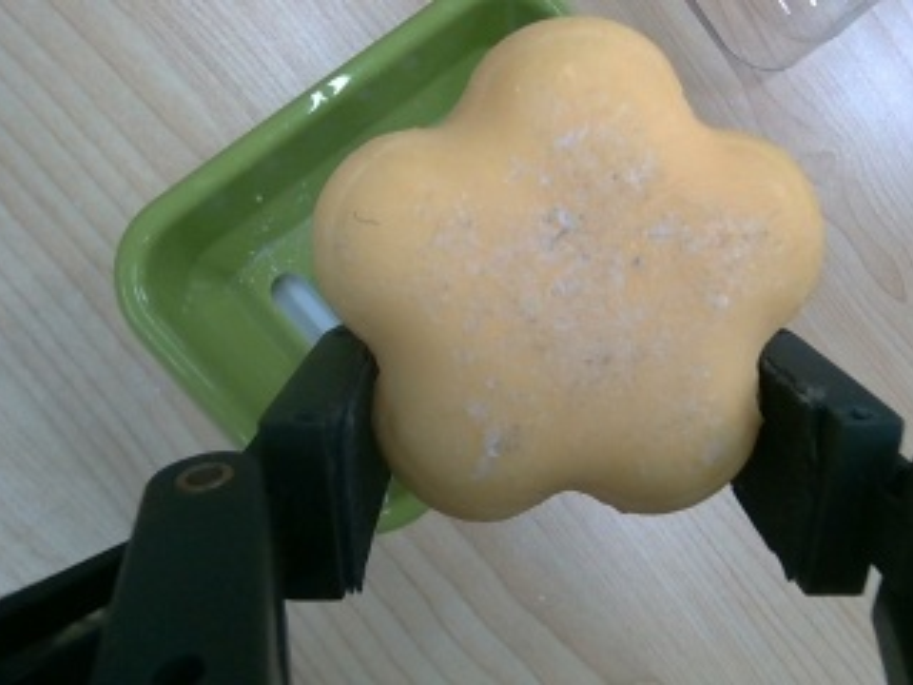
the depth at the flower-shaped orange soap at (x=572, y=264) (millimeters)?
71

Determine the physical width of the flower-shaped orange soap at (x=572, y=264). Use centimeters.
6.0

